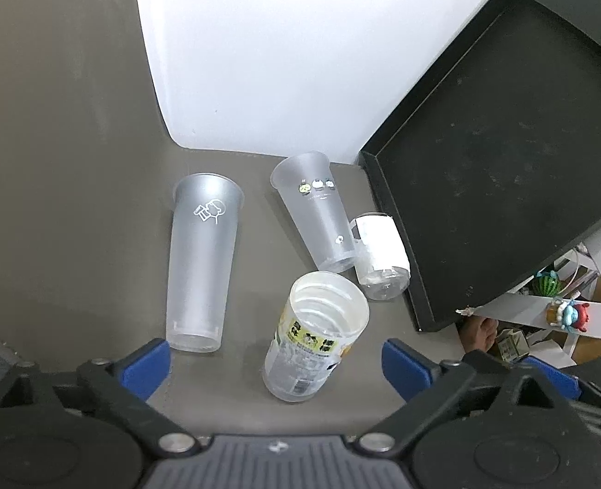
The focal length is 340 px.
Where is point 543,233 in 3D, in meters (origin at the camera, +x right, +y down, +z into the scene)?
(0.281, -0.017, 0.324)

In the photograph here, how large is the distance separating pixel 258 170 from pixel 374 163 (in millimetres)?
217

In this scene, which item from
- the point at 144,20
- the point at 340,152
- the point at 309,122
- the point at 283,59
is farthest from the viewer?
the point at 340,152

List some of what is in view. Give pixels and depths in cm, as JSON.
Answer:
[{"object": "black tray", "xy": [510, 159], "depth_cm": 38.1}, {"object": "white-labelled cup", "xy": [380, 255], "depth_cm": 41.7}, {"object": "grey table", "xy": [50, 159], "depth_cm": 18.0}]

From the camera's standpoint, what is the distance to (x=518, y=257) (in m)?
0.349

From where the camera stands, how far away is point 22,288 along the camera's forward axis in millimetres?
145

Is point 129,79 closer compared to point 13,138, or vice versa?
point 13,138

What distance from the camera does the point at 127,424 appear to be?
6.0 centimetres

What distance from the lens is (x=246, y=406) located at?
1.022 feet

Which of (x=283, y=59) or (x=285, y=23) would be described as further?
(x=283, y=59)

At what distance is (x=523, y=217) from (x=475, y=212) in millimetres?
76

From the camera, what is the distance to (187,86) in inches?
18.59

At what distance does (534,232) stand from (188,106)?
1.718 ft

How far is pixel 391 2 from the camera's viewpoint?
0.398 meters

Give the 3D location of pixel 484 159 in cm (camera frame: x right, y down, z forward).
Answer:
(25.7, -11.9, 41.9)

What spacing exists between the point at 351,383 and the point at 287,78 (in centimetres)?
43.8

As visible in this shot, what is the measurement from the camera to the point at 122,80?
0.300 meters

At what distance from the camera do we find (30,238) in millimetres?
156
